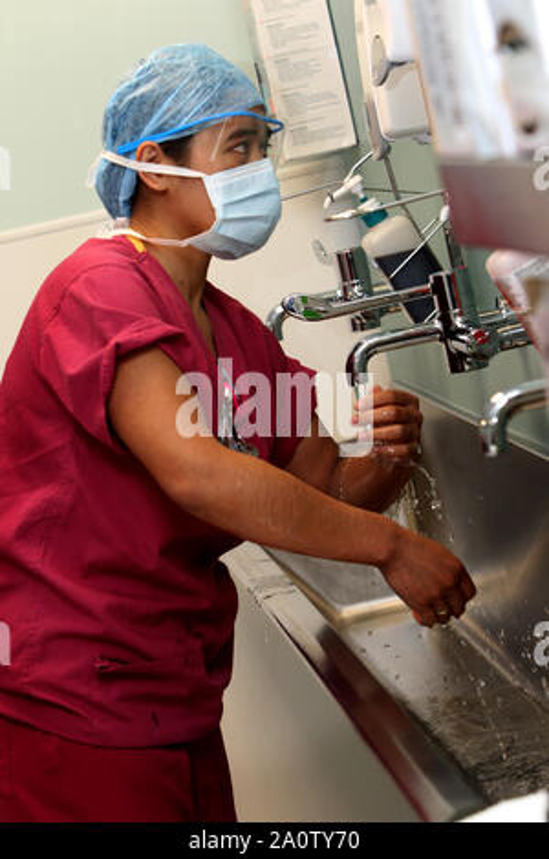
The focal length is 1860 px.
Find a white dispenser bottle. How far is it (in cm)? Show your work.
Position in the image: (396, 254)
Edge pixels: (376, 212), (430, 315)
Apparent size = √((430 - 376)² + (315 - 212)²) = 116 px
True size ≈ 13.3 cm
Distance from the camera = focal length × true size / apparent size = 1860 × 13.3 / 116 = 213.3 cm
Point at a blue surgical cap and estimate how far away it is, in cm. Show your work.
Position in the image: (167, 110)
Edge pixels: (96, 178), (222, 57)
Apparent size = √((222 - 96)² + (178 - 57)²) = 175 px
True size ≈ 19.4 cm
Distance from the camera = focal length × true size / apparent size = 1860 × 19.4 / 175 = 206.2 cm
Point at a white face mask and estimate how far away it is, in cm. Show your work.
Position in the image: (229, 203)
Edge pixels: (88, 183), (280, 214)
Apparent size = √((280 - 88)² + (214 - 183)²) = 194 px
True size ≈ 21.7 cm
Distance from the camera = focal length × true size / apparent size = 1860 × 21.7 / 194 = 208.1 cm
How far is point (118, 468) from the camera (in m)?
1.916
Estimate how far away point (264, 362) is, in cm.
216.6
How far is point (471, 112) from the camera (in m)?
1.196
